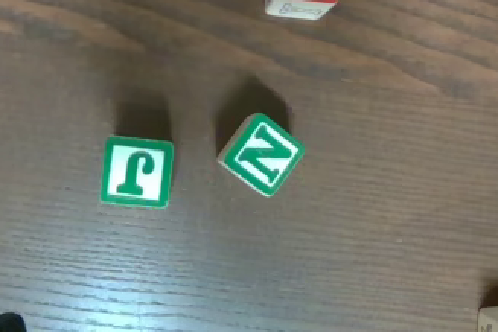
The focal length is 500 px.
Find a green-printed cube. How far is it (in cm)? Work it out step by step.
Position in the image: (261, 154)
Edges: (236, 134), (288, 174)
Apparent size = √((288 - 236)² + (174 - 134)²) = 66 px
Physical size ≈ 3.0 cm
Distance from the camera = focal length · physical size / apparent size = 500 · 3.0 / 66 = 22.7 cm
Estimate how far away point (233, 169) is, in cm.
22.8
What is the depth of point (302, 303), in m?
0.267
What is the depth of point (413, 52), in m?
0.271
